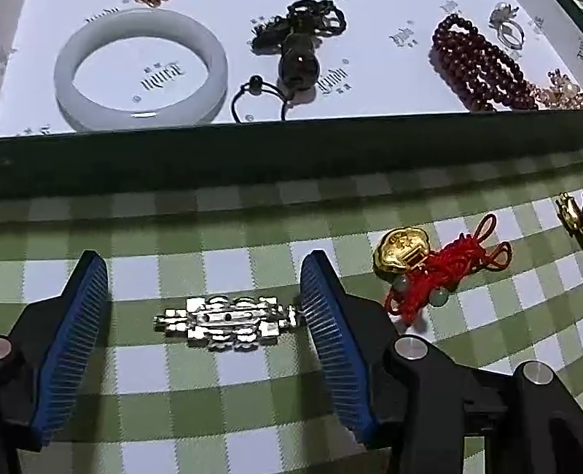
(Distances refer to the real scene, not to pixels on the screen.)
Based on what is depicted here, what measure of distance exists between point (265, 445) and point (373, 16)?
0.662ft

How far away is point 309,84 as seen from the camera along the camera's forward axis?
0.562 ft

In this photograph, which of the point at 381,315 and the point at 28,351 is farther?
the point at 381,315

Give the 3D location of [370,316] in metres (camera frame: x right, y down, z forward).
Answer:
(0.018, 0.018, 0.099)

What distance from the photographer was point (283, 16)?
7.75 inches

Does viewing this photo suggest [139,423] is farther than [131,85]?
No

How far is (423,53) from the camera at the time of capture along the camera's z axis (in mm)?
207

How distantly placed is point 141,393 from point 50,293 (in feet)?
0.13

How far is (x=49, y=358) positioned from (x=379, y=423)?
6.1 centimetres

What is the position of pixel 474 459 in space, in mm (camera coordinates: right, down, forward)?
(64, 76, 129)

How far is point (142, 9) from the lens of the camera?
0.549ft

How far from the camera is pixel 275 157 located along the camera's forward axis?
0.14 metres

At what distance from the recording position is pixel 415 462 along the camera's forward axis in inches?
2.46

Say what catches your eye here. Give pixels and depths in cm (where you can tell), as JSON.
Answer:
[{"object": "white bangle", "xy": [141, 71]}, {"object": "silver rhinestone brooch", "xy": [227, 320], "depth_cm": 13.1}, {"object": "green tray", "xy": [278, 154], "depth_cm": 13.9}, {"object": "ring", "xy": [508, 27]}, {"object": "black cord pendant", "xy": [296, 45]}]

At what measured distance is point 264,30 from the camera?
177 mm

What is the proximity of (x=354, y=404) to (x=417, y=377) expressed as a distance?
0.01m

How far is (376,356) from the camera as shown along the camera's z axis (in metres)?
0.09

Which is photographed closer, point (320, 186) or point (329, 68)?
point (320, 186)
